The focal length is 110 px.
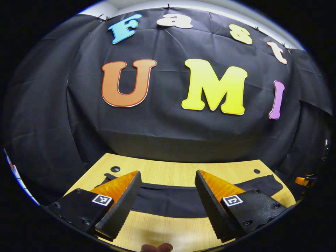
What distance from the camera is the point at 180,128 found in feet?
1.783

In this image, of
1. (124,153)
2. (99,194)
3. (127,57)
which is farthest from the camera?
(124,153)

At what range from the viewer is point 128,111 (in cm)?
53.4

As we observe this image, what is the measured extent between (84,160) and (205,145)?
0.828m

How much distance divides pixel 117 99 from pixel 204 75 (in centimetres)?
45.3

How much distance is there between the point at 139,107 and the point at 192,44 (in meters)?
0.466

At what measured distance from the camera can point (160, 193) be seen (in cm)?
35.5

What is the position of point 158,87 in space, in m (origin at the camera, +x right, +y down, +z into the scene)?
(-0.048, -0.210, 0.499)

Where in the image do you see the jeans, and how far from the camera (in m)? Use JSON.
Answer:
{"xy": [168, 203], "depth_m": 0.305}

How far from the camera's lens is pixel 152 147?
22.93 inches

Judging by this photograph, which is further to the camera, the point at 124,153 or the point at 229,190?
the point at 124,153

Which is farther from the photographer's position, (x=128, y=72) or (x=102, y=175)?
(x=128, y=72)

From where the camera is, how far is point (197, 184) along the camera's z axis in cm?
12.3

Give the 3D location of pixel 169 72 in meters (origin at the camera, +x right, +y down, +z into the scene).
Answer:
(0.004, -0.290, 0.480)

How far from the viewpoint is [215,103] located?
50.3 centimetres

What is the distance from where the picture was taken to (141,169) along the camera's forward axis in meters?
0.515

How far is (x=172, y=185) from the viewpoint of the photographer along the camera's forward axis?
0.406m

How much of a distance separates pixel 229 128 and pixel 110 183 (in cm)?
57.6

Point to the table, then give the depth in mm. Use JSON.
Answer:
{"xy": [172, 171], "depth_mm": 524}
